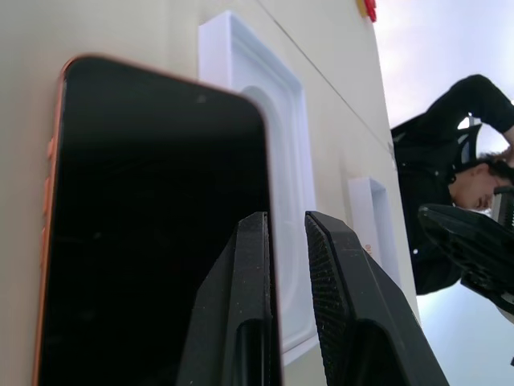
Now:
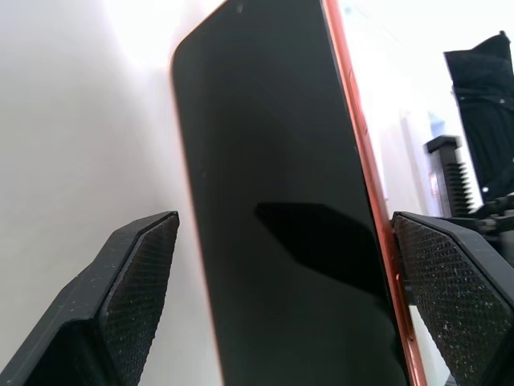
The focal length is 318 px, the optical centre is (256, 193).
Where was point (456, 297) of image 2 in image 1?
on the gripper
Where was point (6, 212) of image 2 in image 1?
out of view
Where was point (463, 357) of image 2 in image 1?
on the gripper
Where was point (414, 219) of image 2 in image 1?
on the gripper
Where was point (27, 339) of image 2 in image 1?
on the gripper
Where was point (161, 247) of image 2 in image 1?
on the gripper
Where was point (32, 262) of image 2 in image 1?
out of view
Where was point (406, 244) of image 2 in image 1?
on the gripper
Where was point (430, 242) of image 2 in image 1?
on the gripper
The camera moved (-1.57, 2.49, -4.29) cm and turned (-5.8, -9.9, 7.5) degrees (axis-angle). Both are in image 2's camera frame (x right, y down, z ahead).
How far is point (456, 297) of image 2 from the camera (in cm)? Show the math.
Match in image 1: it moves with the camera, so can't triangulate
Estimated depth ~ 6.9 cm
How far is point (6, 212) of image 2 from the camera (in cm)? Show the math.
Match in image 1: out of view, so can't triangulate
Estimated depth ~ 8.9 cm
